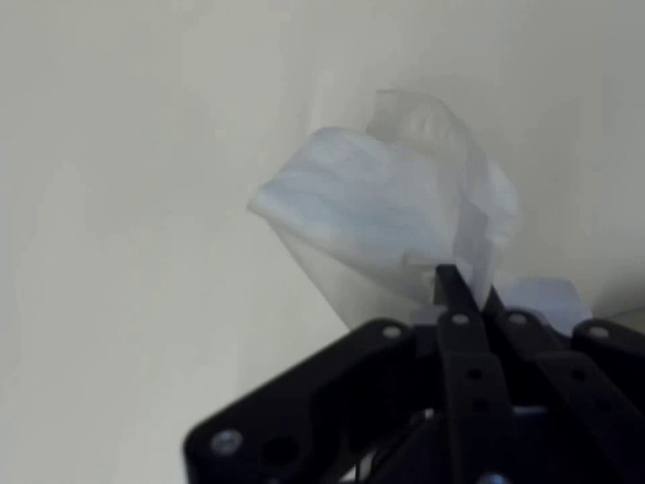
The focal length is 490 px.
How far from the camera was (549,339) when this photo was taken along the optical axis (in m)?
0.113

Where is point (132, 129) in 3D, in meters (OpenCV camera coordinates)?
(-0.102, -0.061, 0.279)

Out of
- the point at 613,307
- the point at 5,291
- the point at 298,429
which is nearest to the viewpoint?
the point at 298,429

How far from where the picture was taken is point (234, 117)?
0.275 m

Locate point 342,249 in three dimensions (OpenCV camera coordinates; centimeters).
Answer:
(0.7, 0.2, 16.9)

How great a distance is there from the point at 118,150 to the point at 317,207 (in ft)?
0.515

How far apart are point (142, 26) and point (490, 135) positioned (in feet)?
0.652

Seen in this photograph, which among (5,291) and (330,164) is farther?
(5,291)

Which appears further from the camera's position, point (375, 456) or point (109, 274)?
point (109, 274)

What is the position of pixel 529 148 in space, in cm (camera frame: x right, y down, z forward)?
(11.4, -5.2, 26.2)

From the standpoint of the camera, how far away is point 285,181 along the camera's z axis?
176 millimetres

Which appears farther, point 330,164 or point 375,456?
point 330,164

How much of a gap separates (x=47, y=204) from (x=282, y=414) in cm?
24.2

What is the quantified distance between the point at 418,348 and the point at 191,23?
23.3cm

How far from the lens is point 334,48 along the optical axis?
0.271 m

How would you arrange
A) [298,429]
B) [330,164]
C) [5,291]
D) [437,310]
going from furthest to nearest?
[5,291]
[330,164]
[437,310]
[298,429]

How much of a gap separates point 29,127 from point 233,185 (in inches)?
4.46

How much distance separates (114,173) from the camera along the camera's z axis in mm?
280

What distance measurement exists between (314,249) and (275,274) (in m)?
0.102

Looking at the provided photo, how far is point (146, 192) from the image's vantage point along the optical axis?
10.97 inches

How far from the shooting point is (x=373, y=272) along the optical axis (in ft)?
0.554

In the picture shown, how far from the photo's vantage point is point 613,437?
74mm

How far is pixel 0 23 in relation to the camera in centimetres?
28.4
